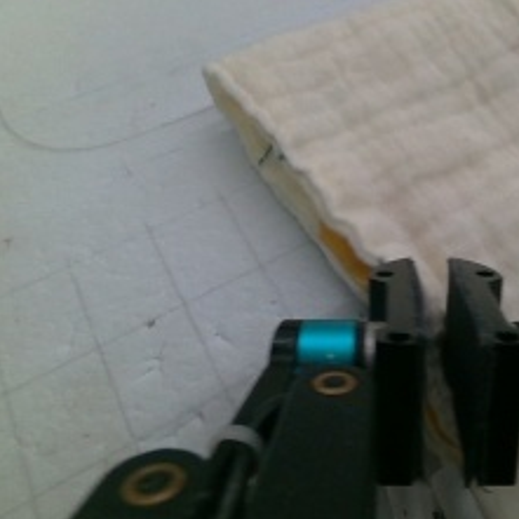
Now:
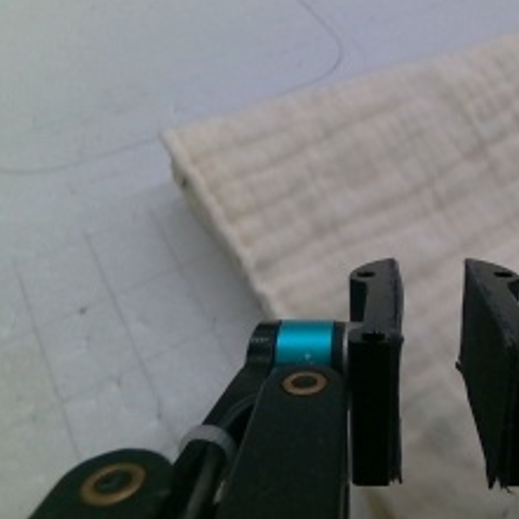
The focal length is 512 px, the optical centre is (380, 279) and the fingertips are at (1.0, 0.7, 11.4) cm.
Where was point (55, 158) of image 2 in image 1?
[105, 132]
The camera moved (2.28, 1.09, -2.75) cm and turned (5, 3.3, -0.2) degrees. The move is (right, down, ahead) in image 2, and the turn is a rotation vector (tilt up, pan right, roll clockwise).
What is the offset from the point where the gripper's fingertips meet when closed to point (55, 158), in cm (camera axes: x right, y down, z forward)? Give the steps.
In image 1: (105, 132)
Lens distortion: small, but the shift is too small to rely on once the turn is undone
Depth by eye ≈ 16.8 cm
Right of the camera = (x − centre x) × depth ÷ focal length = (55 − 380) × 16.8 ÷ 512 = -10.7 cm
Down from the camera = (y − centre y) × depth ÷ focal length = (158 − 279) × 16.8 ÷ 512 = -4.0 cm
Offset = (right, down, depth) − fingertips = (-10.7, -4.0, 16.8) − (1.0, 0.7, 11.4) = (-11.7, -4.7, 5.4) cm
Would the fingertips close on that exact spot? no
